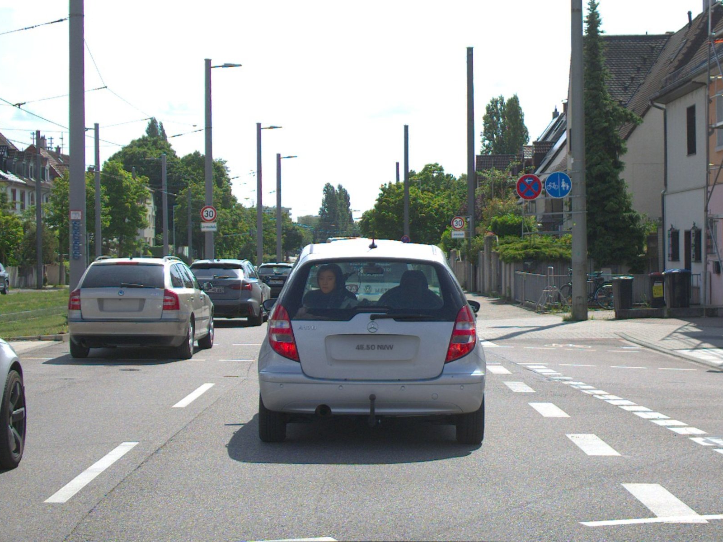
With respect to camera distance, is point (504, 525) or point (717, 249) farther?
point (717, 249)

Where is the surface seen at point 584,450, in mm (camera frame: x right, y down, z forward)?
(1665, 1331, 11515)

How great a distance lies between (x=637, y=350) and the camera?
83.6 ft

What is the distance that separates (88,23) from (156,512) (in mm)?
24500

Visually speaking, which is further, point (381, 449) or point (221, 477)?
point (381, 449)

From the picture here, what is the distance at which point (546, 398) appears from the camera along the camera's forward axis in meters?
16.0

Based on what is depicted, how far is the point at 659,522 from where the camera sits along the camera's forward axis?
8.45 meters

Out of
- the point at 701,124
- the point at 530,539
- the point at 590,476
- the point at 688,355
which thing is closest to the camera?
the point at 530,539

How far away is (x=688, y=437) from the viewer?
12.5 m

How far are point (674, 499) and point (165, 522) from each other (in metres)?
3.05

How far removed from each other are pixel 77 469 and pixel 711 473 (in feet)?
13.8

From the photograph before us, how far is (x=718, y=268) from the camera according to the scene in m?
40.6

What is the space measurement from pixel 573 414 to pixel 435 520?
6.12m

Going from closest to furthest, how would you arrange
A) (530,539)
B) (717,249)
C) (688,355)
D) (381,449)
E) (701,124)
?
(530,539), (381,449), (688,355), (717,249), (701,124)

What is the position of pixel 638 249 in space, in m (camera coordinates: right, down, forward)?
(8.99, -0.68, 50.19)

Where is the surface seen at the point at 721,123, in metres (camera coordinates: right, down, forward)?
(9.58, -3.90, 41.14)

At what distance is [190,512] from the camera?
8549 mm

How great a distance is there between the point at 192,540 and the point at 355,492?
188cm

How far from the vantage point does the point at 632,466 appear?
10669 mm

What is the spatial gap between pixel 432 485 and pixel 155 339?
12023 mm

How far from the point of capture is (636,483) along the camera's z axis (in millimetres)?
9909

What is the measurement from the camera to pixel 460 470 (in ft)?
34.0

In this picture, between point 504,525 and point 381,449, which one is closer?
point 504,525
